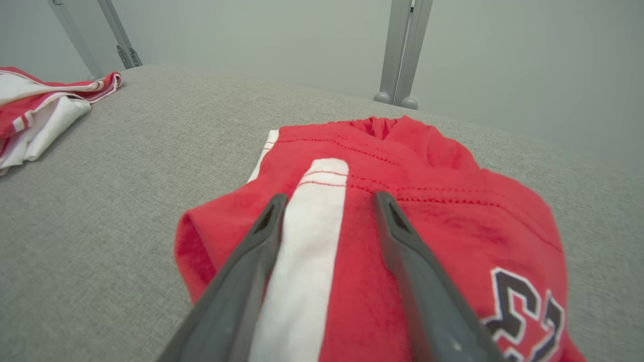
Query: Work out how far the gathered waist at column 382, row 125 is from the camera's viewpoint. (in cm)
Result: I'd estimate 15.7 cm.
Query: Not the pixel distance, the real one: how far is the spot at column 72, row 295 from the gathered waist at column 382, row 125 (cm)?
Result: approx 20.9 cm
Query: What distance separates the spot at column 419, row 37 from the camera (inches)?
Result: The spot at column 419, row 37 sits about 19.1 in away.
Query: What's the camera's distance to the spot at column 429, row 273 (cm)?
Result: Its depth is about 7.1 cm.
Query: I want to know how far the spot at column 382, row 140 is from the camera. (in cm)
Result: The camera is 14.1 cm from the spot at column 382, row 140.
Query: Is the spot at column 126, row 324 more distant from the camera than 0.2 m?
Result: No
